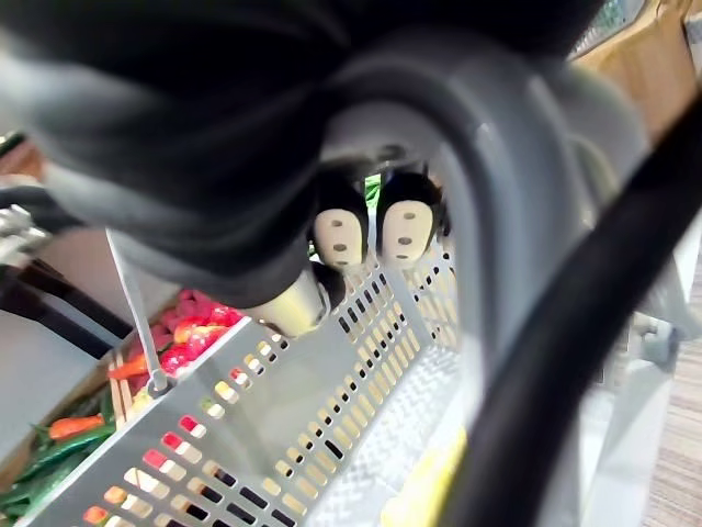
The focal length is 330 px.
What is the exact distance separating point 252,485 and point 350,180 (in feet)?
0.90

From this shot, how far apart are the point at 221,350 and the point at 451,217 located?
0.734ft

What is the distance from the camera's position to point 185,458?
9.20 inches

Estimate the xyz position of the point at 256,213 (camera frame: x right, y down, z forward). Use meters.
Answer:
(-0.017, -0.013, 0.066)

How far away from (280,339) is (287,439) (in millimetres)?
83

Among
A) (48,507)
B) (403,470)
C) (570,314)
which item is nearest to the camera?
(570,314)

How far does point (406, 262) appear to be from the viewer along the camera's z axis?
112 mm

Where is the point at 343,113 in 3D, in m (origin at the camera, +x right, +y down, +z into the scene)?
(0.000, -0.030, 0.061)

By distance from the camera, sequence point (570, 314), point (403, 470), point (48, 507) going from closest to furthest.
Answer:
1. point (570, 314)
2. point (48, 507)
3. point (403, 470)

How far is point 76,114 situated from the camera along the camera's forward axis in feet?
0.15

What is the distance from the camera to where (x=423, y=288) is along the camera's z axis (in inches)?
13.74

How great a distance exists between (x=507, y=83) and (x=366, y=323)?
0.920ft

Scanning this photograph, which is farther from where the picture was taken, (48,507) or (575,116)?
(48,507)

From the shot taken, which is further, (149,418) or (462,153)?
(149,418)

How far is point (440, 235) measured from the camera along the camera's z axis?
112mm

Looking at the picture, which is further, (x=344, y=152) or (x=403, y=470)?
(x=403, y=470)

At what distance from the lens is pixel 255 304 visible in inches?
3.63

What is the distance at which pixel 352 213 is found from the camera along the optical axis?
92 mm

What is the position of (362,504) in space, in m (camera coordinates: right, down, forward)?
(0.017, 0.194, 0.282)

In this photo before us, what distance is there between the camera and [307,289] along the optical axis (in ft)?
0.33

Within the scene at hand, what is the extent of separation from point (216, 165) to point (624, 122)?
0.08m

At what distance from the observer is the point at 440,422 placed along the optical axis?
0.30 m
